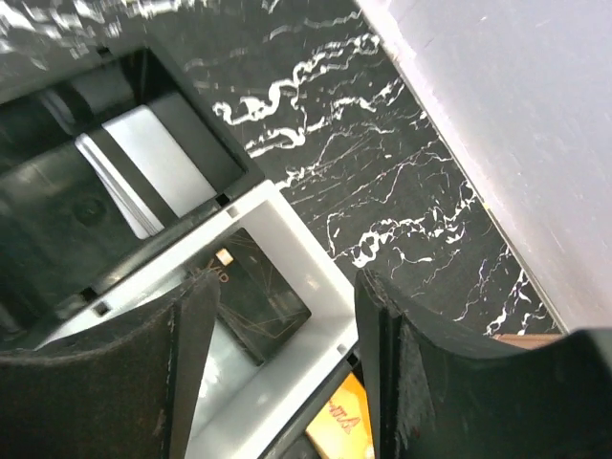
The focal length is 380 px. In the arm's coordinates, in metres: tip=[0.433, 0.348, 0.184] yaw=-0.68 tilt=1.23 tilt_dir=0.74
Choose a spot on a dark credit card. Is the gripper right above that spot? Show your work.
Dark credit card: pixel (251, 304)
Spot straight below the gripper: (209, 315)
Offset right in the image ~ 0.028 m
Offset up in the image ~ 0.008 m
Image right, in the arm's axes = (cos(yaw), sin(yaw)) = (cos(-0.68), sin(-0.68)) = (0.778, -0.629)
Image up, in the arm's axes = (-sin(yaw), cos(yaw)) = (0.629, 0.778)
Move = offset right * image right + offset up * image up = 0.028 * (0.778, -0.629) + 0.008 * (0.629, 0.778) = (0.027, -0.011) m
Goal = tip + move = (0.433, 0.348) + (0.027, -0.011) = (0.460, 0.337) m
Distance to move = sqrt(0.027**2 + (-0.011)**2) = 0.029 m
Lined up (within 0.02 m)? 0.029 >= 0.02, so no
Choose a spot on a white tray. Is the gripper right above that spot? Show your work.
White tray: pixel (316, 263)
Spot straight below the gripper: (209, 315)
Offset right in the image ~ 0.054 m
Offset up in the image ~ 0.030 m
Image right, in the arm's axes = (cos(yaw), sin(yaw)) = (cos(-0.68), sin(-0.68)) = (0.778, -0.629)
Image up, in the arm's axes = (-sin(yaw), cos(yaw)) = (0.629, 0.778)
Move = offset right * image right + offset up * image up = 0.054 * (0.778, -0.629) + 0.030 * (0.629, 0.778) = (0.061, -0.011) m
Goal = tip + move = (0.433, 0.348) + (0.061, -0.011) = (0.494, 0.337) m
Distance to move = sqrt(0.061**2 + (-0.011)**2) = 0.062 m
Lined up (within 0.02 m)? 0.062 >= 0.02, so no
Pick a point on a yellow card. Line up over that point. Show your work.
Yellow card: pixel (335, 435)
Spot straight below the gripper: (209, 315)
Offset right in the image ~ 0.099 m
Offset up in the image ~ -0.088 m
Image right, in the arm's axes = (cos(yaw), sin(yaw)) = (cos(-0.68), sin(-0.68)) = (0.778, -0.629)
Image up, in the arm's axes = (-sin(yaw), cos(yaw)) = (0.629, 0.778)
Move = offset right * image right + offset up * image up = 0.099 * (0.778, -0.629) + (-0.088) * (0.629, 0.778) = (0.022, -0.131) m
Goal = tip + move = (0.433, 0.348) + (0.022, -0.131) = (0.455, 0.217) m
Distance to move = sqrt(0.022**2 + (-0.131)**2) = 0.133 m
Already lined up (within 0.02 m)? 0.133 >= 0.02, so no
